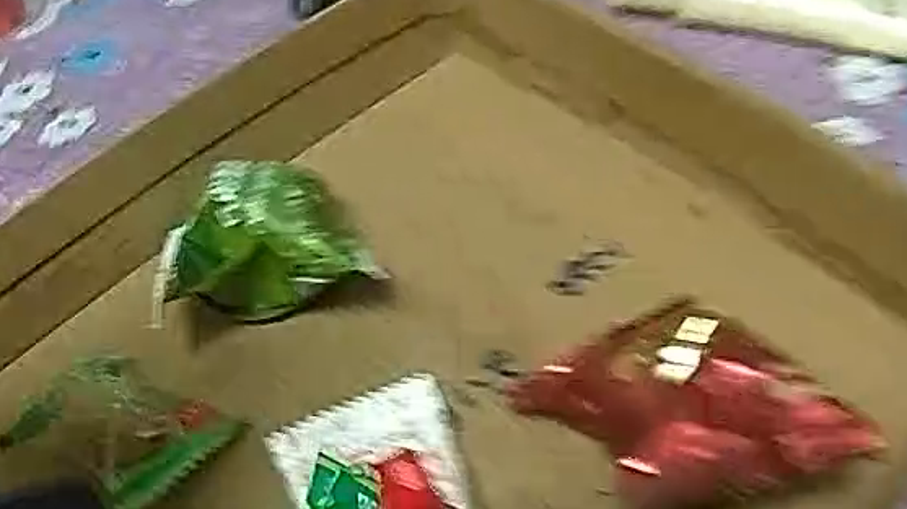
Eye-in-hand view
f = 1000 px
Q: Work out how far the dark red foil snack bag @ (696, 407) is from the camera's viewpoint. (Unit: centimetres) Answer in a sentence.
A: In this image, the depth of the dark red foil snack bag @ (696, 407) is roughly 17.9 centimetres.
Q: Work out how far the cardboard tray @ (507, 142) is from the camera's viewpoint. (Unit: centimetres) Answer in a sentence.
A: In this image, the depth of the cardboard tray @ (507, 142) is roughly 27.9 centimetres.
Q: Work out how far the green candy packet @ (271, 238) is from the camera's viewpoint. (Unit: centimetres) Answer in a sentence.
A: In this image, the depth of the green candy packet @ (271, 238) is roughly 23.1 centimetres.
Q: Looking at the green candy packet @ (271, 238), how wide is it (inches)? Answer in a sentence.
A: The span of the green candy packet @ (271, 238) from edge to edge is 1.8 inches.
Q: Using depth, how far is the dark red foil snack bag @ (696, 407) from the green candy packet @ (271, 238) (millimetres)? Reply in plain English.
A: Straight-line distance, the dark red foil snack bag @ (696, 407) to the green candy packet @ (271, 238): 105 millimetres.
